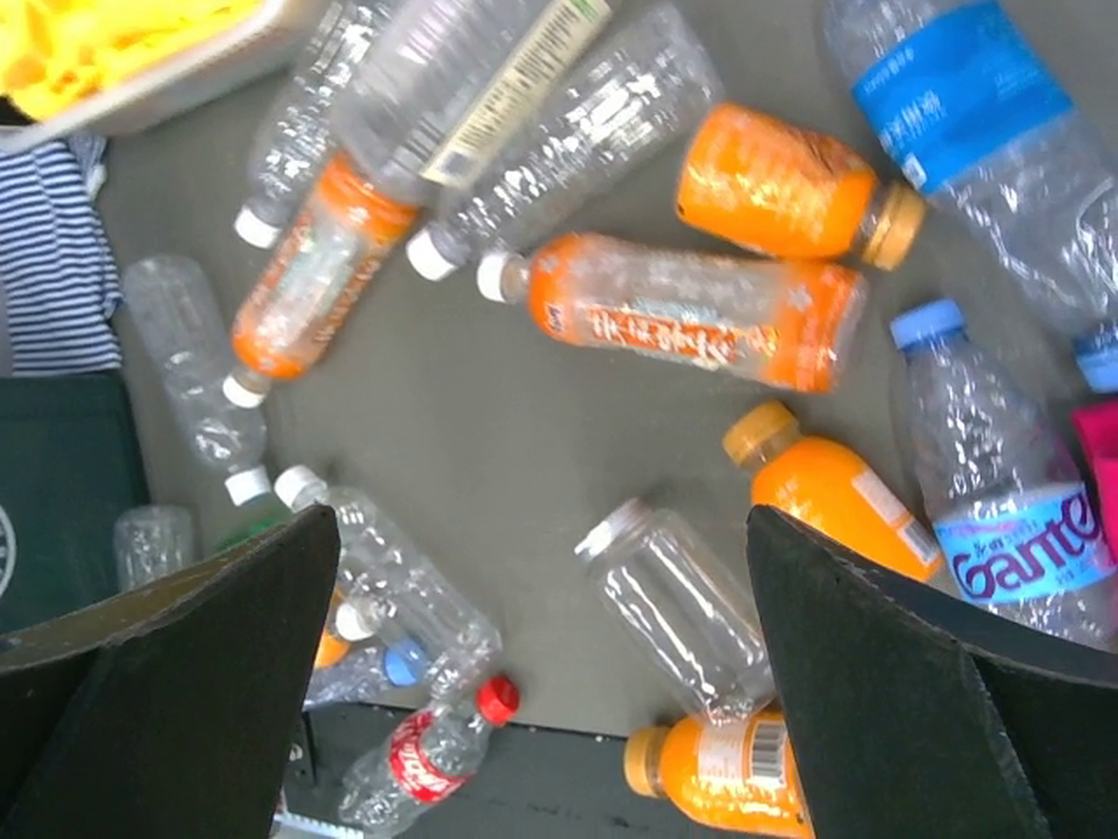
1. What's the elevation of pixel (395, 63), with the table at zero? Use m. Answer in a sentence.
Relative to the table, the height of pixel (395, 63) is 0.074 m.
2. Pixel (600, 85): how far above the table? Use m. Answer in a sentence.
Measured up from the table, pixel (600, 85) is at 0.049 m.
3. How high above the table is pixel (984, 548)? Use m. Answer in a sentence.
Measured up from the table, pixel (984, 548) is at 0.062 m.
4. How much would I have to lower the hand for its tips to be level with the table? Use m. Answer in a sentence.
The fingertips are 0.278 m off the table.
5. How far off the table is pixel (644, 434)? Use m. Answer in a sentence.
Pixel (644, 434) is 0.000 m above the table.
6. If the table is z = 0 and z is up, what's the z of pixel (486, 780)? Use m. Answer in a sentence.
Measured up from the table, pixel (486, 780) is at 0.000 m.
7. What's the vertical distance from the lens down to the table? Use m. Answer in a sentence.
The lens's height over the table is 0.407 m.
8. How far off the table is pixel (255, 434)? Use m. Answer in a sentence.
Relative to the table, the height of pixel (255, 434) is 0.022 m.
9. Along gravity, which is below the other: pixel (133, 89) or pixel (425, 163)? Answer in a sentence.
Of pixel (133, 89) and pixel (425, 163), pixel (425, 163) is lower.
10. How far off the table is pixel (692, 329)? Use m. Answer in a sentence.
Pixel (692, 329) is 0.057 m above the table.
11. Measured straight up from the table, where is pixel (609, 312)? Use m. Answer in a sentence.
Relative to the table, the height of pixel (609, 312) is 0.056 m.
